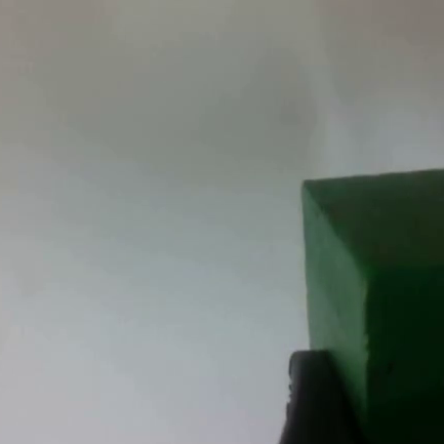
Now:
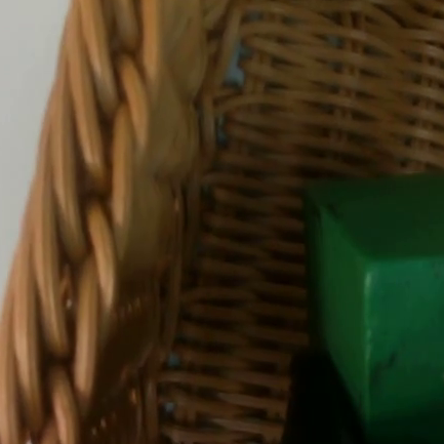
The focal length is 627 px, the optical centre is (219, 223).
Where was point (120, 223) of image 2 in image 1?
out of view
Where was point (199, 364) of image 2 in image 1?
out of view
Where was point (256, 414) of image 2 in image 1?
out of view
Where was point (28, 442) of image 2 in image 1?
out of view
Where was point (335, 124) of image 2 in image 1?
out of view
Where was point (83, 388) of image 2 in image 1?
out of view
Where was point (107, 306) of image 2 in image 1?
out of view
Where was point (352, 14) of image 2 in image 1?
out of view
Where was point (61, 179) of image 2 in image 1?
out of view
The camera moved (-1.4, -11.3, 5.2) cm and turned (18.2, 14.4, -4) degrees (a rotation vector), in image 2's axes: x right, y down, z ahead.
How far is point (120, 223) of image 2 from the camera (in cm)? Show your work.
Same point in image 1: out of view, so can't triangulate
Depth by eye ≈ 9.2 cm
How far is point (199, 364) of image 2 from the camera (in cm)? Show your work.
Same point in image 1: out of view, so can't triangulate
Depth by eye ≈ 14.6 cm
